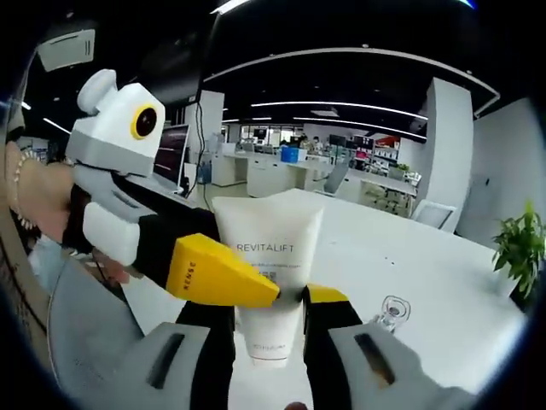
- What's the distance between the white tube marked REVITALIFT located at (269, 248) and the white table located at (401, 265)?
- about 23.0 inches
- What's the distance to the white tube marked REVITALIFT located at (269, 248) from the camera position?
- about 3.8 inches
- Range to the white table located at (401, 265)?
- about 17.8 inches
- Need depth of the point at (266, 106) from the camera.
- about 199.0 inches
